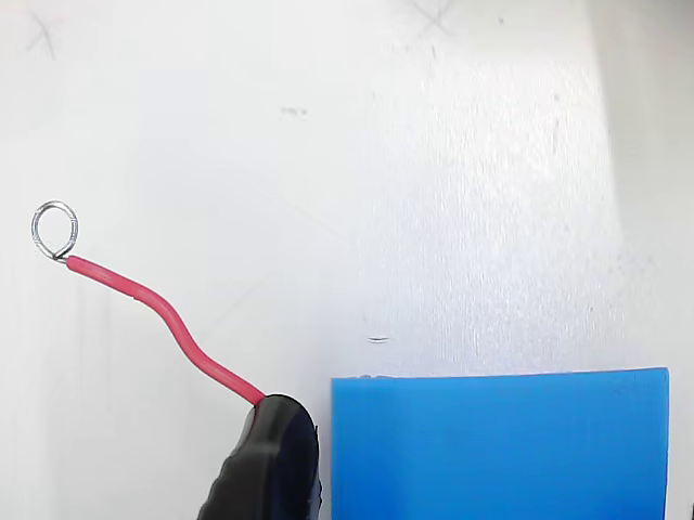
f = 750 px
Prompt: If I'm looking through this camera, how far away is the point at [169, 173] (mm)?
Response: Somewhere near 165 mm.

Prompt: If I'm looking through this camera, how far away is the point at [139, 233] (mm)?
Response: Somewhere near 162 mm.

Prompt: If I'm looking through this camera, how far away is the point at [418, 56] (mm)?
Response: Somewhere near 170 mm.

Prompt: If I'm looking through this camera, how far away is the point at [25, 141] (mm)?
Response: Somewhere near 167 mm.

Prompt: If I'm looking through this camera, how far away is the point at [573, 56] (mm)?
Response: Somewhere near 171 mm.

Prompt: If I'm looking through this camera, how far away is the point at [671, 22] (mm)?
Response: Somewhere near 174 mm.

